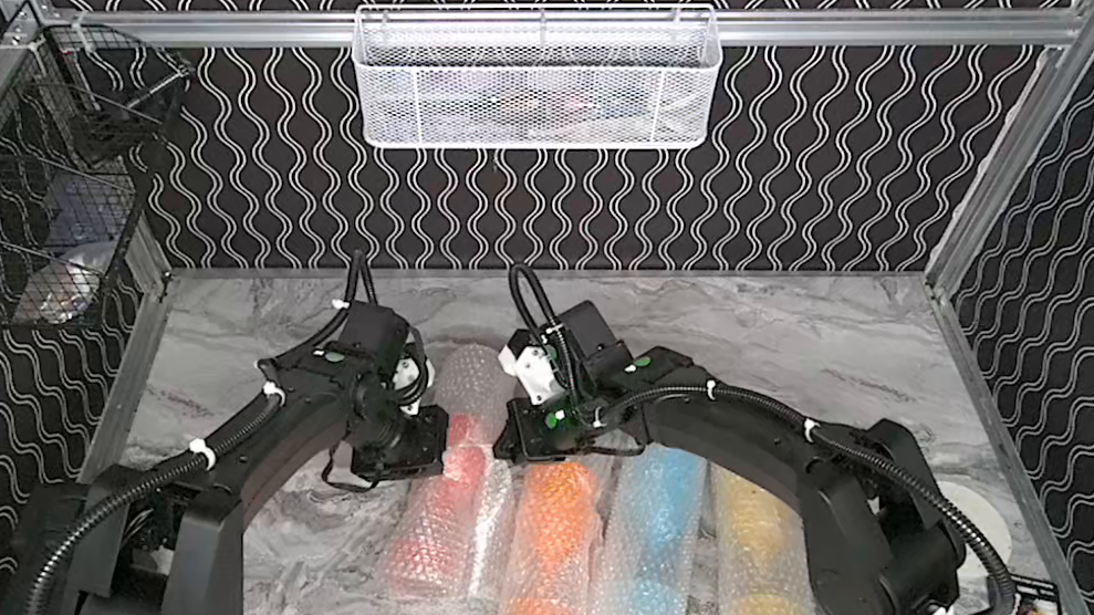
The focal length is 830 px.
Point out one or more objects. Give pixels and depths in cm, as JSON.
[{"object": "black wire basket", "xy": [29, 205], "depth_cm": 95.2}]
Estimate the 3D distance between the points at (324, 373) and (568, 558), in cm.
34.1
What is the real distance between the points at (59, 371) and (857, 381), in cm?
103.1
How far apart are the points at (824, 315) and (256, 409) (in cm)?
86.7
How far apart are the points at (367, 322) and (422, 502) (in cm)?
23.0
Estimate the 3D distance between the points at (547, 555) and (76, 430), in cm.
64.0
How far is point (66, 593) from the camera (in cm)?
49.8
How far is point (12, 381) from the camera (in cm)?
91.8
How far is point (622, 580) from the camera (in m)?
0.84
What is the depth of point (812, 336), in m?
1.16
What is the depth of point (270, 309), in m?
1.19
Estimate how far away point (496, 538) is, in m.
0.92
